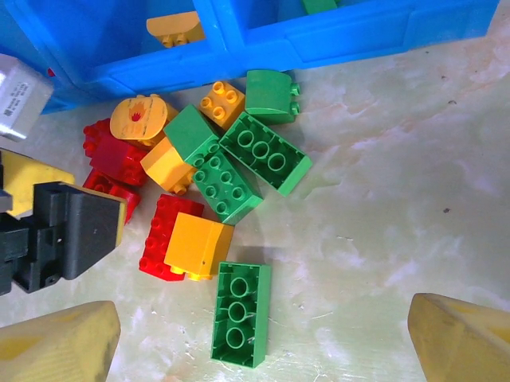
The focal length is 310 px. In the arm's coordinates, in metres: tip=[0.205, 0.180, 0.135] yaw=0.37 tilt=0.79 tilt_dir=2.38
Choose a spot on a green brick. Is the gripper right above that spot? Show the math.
Green brick: pixel (241, 314)
Where the gripper would land: (339, 291)
Error right in the picture ≈ -0.062 m
Error up in the picture ≈ -0.014 m
Picture right, in the arm's axes = (cos(yaw), sin(yaw)) = (cos(0.37), sin(0.37)) = (0.932, 0.362)
Picture up, in the arm's axes = (-sin(yaw), cos(yaw)) = (-0.362, 0.932)
Move = error right · picture right + error up · picture up = -0.062 · (0.932, 0.362) + (-0.014) · (-0.362, 0.932) = (-0.053, -0.035) m
New position = tip + move = (0.205, 0.180) + (-0.053, -0.035) = (0.152, 0.145) m
Distance to move = √((-0.053)² + (-0.035)²) = 0.064 m
Lined up (within 0.02 m)? 0.064 ≥ 0.02, so no
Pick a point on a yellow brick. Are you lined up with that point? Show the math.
Yellow brick: pixel (221, 105)
Where the gripper would land: (339, 291)
Error right in the picture ≈ -0.074 m
Error up in the picture ≈ 0.143 m
Picture right, in the arm's axes = (cos(yaw), sin(yaw)) = (cos(0.37), sin(0.37)) = (0.932, 0.362)
Picture up, in the arm's axes = (-sin(yaw), cos(yaw)) = (-0.362, 0.932)
Move = error right · picture right + error up · picture up = -0.074 · (0.932, 0.362) + 0.143 · (-0.362, 0.932) = (-0.121, 0.106) m
New position = tip + move = (0.205, 0.180) + (-0.121, 0.106) = (0.084, 0.286) m
Distance to move = √((-0.121)² + 0.106²) = 0.161 m
Lined up (within 0.02 m)? 0.161 ≥ 0.02, so no
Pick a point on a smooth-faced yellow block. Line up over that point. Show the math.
Smooth-faced yellow block: pixel (199, 246)
Where the gripper would land: (339, 291)
Error right in the picture ≈ -0.086 m
Error up in the picture ≈ 0.031 m
Picture right, in the arm's axes = (cos(yaw), sin(yaw)) = (cos(0.37), sin(0.37)) = (0.932, 0.362)
Picture up, in the arm's axes = (-sin(yaw), cos(yaw)) = (-0.362, 0.932)
Move = error right · picture right + error up · picture up = -0.086 · (0.932, 0.362) + 0.031 · (-0.362, 0.932) = (-0.091, -0.002) m
New position = tip + move = (0.205, 0.180) + (-0.091, -0.002) = (0.114, 0.178) m
Distance to move = √((-0.091)² + (-0.002)²) = 0.091 m
Lined up before moving (within 0.02 m)? 0.091 ≥ 0.02, so no
